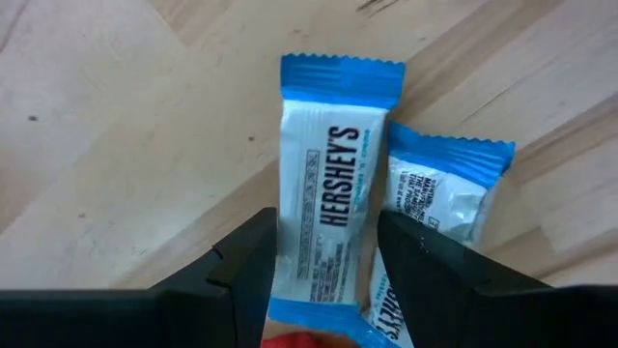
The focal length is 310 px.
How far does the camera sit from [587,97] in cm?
8.7

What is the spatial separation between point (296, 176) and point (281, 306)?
1.98 inches

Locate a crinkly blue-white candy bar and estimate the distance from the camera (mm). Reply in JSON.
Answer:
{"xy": [328, 188], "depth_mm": 93}

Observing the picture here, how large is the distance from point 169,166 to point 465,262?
0.095m

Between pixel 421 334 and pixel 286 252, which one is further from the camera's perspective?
pixel 286 252

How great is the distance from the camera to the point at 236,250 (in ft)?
0.242

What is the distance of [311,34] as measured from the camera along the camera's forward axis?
89 mm

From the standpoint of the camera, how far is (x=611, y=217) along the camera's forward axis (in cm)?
10.0

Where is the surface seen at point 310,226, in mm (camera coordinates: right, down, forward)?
(1, 17, 99)

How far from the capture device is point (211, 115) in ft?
0.332

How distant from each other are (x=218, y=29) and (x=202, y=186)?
0.171 ft

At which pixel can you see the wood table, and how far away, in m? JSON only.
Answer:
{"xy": [117, 116], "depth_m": 0.105}

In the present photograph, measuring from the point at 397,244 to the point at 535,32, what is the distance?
0.068 meters

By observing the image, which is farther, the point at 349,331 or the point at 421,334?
the point at 349,331

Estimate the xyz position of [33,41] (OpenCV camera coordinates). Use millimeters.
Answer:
(-87, -41, 98)

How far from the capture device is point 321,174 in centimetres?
9.2

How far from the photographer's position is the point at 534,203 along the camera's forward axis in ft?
0.330

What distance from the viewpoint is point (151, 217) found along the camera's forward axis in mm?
119
